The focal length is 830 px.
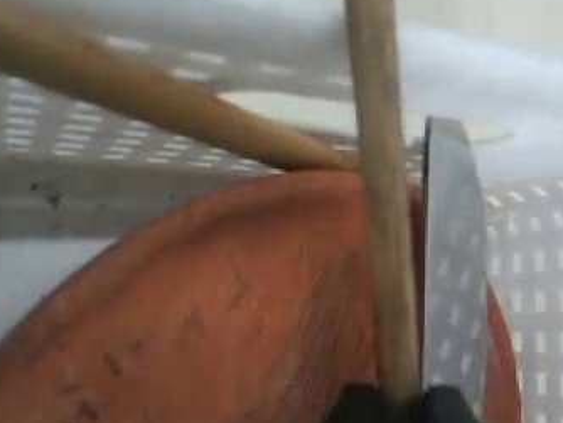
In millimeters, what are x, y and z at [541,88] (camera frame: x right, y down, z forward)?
(37, -17, 114)

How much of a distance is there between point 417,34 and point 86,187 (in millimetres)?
89

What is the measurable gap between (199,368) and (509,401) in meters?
0.081

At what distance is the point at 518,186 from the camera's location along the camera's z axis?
0.176 m

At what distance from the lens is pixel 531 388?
18.4cm

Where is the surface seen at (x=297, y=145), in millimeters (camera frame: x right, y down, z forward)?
(3, -10, 129)

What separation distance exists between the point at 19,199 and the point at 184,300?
5.9 centimetres

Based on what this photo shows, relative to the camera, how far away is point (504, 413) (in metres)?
0.175

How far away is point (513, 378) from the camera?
17.9 centimetres

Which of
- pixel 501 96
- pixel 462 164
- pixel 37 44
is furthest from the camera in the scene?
pixel 462 164

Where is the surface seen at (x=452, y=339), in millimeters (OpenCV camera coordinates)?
(31, 24, 150)

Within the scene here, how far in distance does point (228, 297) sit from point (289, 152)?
0.024 meters

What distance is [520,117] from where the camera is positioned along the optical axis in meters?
0.127

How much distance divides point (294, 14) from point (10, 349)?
0.053 meters

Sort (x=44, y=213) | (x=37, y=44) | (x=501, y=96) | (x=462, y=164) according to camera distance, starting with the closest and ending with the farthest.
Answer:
(x=37, y=44)
(x=501, y=96)
(x=462, y=164)
(x=44, y=213)

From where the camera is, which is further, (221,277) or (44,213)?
(44,213)

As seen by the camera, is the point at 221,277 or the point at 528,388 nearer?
the point at 221,277

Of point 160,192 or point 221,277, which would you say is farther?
point 160,192

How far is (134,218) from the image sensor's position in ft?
0.576

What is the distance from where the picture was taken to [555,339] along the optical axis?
17.8 cm

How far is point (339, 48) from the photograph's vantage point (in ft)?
0.341

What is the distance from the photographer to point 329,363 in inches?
5.80

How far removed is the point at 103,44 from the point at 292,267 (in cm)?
5.3
